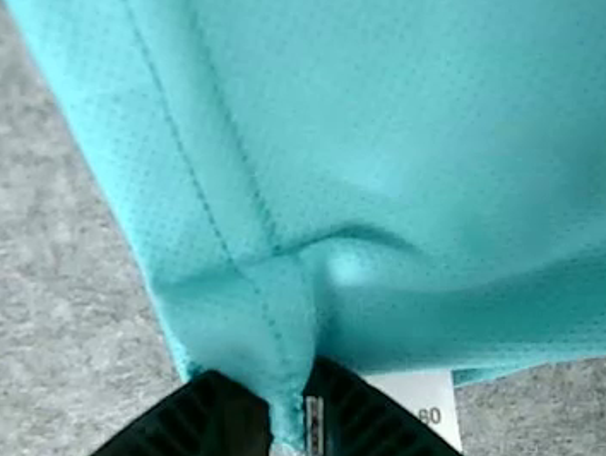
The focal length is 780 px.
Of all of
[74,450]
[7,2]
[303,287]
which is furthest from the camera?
[74,450]

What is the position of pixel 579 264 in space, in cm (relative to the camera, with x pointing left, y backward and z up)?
(-4.5, -12.5, -0.6)

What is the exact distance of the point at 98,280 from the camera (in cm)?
12.8

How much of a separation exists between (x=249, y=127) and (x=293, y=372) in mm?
41

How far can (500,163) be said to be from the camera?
0.113 metres

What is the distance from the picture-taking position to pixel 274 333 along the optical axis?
121mm

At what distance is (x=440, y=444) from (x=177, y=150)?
53mm

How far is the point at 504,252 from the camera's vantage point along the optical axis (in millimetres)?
123

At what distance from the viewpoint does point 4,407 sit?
0.144 m

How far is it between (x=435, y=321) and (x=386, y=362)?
11 mm

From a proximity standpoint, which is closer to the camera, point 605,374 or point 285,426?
point 285,426

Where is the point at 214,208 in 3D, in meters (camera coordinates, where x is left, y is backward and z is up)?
(0.013, -0.113, 0.003)

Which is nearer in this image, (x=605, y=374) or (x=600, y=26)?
(x=600, y=26)

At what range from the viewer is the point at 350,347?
12.9 centimetres

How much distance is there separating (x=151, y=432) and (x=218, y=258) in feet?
0.090

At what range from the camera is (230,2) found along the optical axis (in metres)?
0.098

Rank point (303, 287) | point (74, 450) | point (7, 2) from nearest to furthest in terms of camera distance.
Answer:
point (7, 2)
point (303, 287)
point (74, 450)

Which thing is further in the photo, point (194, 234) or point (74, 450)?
point (74, 450)

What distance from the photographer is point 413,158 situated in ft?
0.367

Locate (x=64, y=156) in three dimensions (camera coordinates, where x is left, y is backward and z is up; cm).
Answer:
(3.5, -11.4, 1.0)

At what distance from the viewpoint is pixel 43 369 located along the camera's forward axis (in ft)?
0.455

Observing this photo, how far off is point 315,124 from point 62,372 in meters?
0.068
